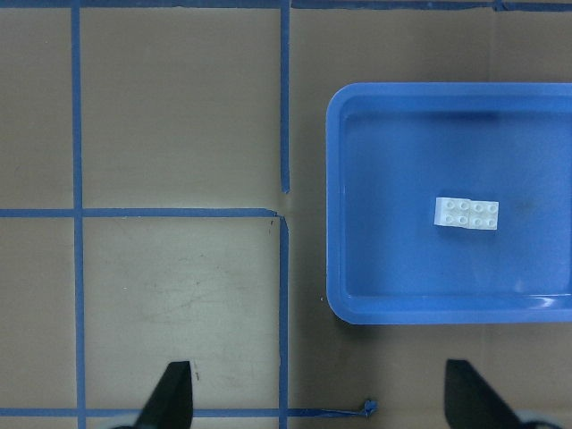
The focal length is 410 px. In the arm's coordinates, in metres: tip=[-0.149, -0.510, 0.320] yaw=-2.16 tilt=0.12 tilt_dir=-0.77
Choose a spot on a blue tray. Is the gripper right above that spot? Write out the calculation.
Blue tray: pixel (407, 145)
Spot straight below the gripper: (295, 265)
Error right in the image ≈ 0.132 m
Error up in the image ≈ 0.139 m
Image right, in the arm's axes = (cos(yaw), sin(yaw)) = (cos(-2.16), sin(-2.16)) = (-0.556, -0.831)
Image up, in the arm's axes = (-sin(yaw), cos(yaw)) = (0.831, -0.556)
Move = error right × image right + error up × image up = 0.132 × (-0.556, -0.831) + 0.139 × (0.831, -0.556) = (0.042, -0.187) m
New position = tip + move = (-0.149, -0.510) + (0.042, -0.187) = (-0.107, -0.697) m
Distance to move = √(0.042² + (-0.187)²) = 0.192 m
Lined up (within 0.02 m)? 0.192 ≥ 0.02, so no
